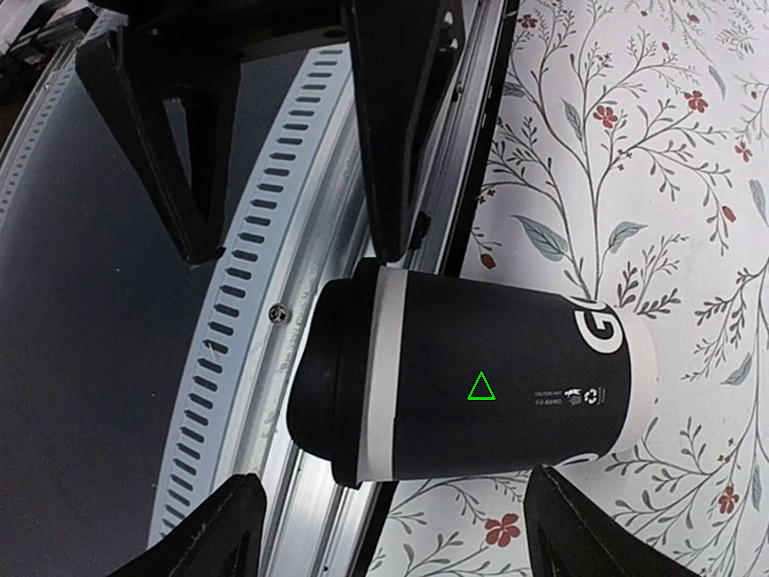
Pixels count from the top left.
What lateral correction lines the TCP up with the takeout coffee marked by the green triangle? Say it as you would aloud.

Right one inch.

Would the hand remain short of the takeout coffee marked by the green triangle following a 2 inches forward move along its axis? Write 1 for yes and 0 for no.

0

